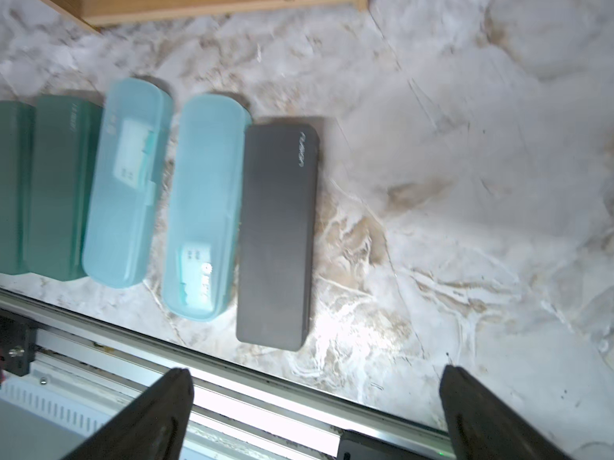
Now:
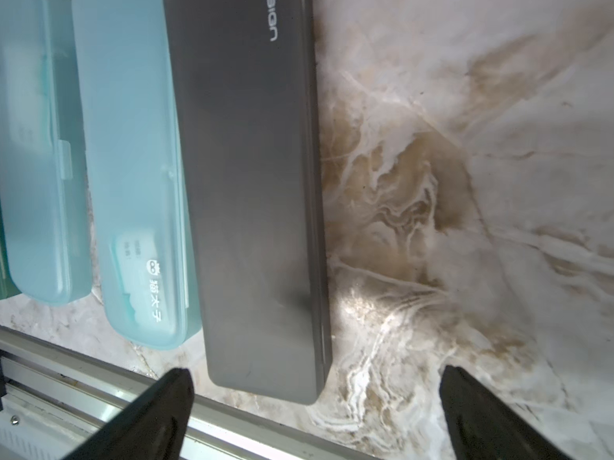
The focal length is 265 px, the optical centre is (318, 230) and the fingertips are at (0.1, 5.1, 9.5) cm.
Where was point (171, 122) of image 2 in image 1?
[235, 187]
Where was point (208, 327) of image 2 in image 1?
[240, 305]
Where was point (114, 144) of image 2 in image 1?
[193, 192]
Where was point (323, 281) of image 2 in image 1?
[310, 285]
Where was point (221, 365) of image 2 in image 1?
[244, 327]
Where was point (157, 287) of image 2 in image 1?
[208, 280]
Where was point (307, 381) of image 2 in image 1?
[296, 339]
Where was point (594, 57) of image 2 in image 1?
[438, 198]
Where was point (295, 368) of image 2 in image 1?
[290, 331]
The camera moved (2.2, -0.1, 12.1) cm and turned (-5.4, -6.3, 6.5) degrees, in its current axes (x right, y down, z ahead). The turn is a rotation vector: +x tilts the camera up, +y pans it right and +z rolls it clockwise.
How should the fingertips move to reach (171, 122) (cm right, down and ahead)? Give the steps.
Match in image 1: (235, 187)
Lens distortion: small
Without the rotation = (235, 187) rotated by (5.4, 6.3, -6.5) degrees = (259, 171)
Shift in x = 259 - 171 = 88 px
Pixels from centre = 259 - 318 = -59 px
Depth = (focal length * move right - pixels from centre * move ahead) / shift = (265 * 2.2 - (-59) * 12.1) / 88 = (583 - (-713.9)) / 88 = 1296.9 / 88 = 14.7 cm
Right of the camera: about -8.1 cm
Down from the camera: about -5.7 cm
Offset = (right, down, depth) - fingertips = (-8.1, -5.7, 14.7) - (0.1, 5.1, 9.5) = (-8.2, -10.8, 5.2) cm
Between the fingers? no
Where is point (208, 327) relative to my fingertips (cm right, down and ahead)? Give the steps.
Match in image 1: (240, 305)
Lens distortion: small
Without the rotation = (240, 305) rotated by (5.4, 6.3, -6.5) degrees = (279, 284)
Shift in x = 279 - 208 = 71 px
Pixels from centre = 279 - 318 = -39 px
Depth = (focal length * move right - pixels from centre * move ahead) / shift = (265 * 2.2 - (-39) * 12.1) / 71 = (583 - (-471.9)) / 71 = 1054.9 / 71 = 14.9 cm
Right of the camera: about -6.2 cm
Down from the camera: about 5.1 cm
Offset = (right, down, depth) - fingertips = (-6.2, 5.1, 14.9) - (0.1, 5.1, 9.5) = (-6.3, 0.0, 5.4) cm
Between the fingers? no
